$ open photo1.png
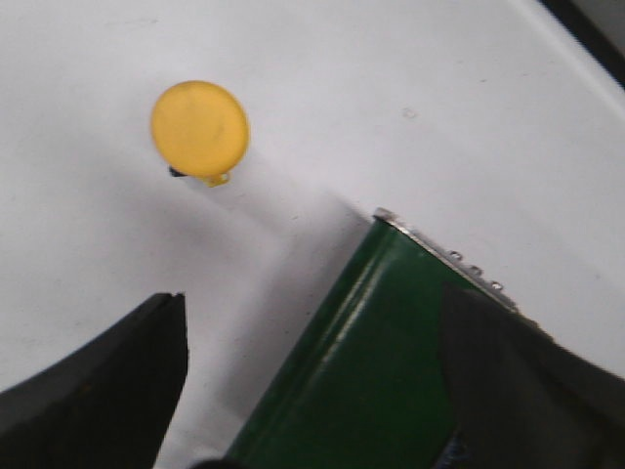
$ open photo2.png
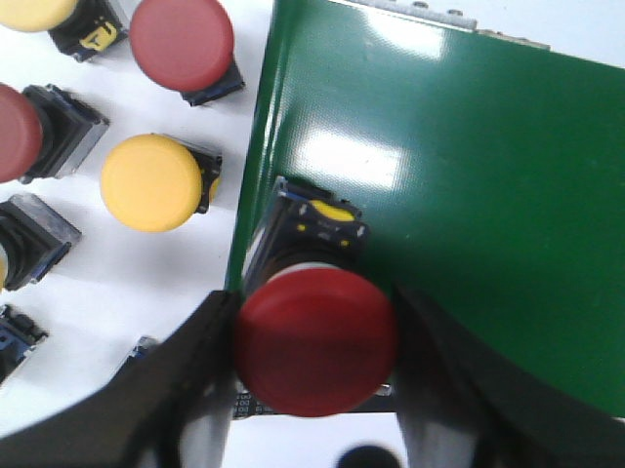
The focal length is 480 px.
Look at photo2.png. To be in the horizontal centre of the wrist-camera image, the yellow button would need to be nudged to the right.
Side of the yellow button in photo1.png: left.
